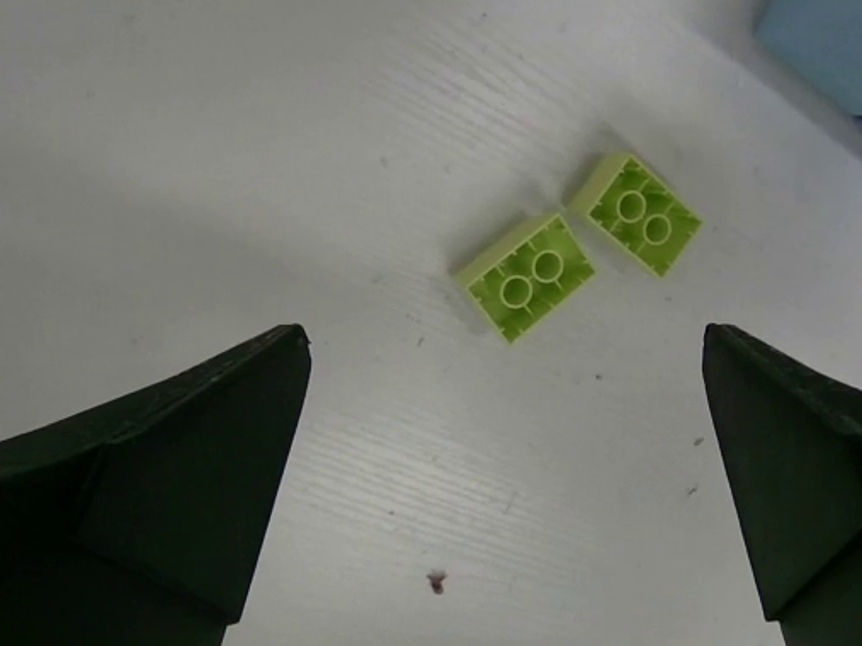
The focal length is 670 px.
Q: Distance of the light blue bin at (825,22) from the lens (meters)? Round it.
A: 0.26 meters
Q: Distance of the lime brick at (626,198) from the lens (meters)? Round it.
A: 0.28 meters
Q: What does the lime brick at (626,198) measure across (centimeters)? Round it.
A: 3 centimeters
